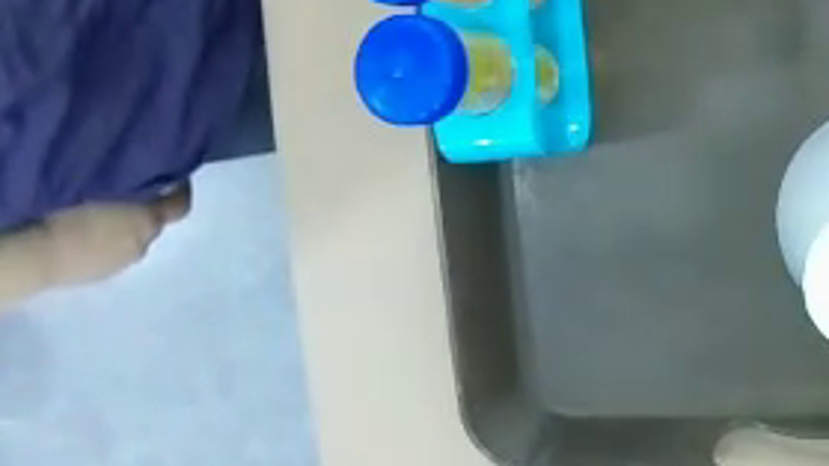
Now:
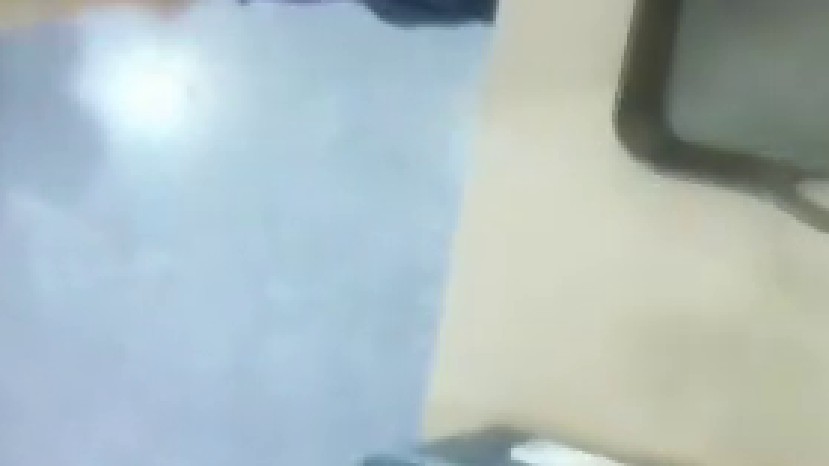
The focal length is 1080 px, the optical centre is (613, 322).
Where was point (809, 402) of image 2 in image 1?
out of view
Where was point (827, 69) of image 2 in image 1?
[713, 283]
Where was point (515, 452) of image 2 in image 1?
out of view
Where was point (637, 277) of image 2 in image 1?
out of view
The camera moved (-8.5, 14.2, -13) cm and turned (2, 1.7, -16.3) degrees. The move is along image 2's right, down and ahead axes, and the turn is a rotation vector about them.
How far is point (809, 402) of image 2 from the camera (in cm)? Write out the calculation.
In image 1: out of view, so can't triangulate
Depth ≈ 57.4 cm
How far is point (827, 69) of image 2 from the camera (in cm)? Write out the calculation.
In image 1: (713, 283)
Lens distortion: too large to triangulate
Depth ≈ 55.0 cm
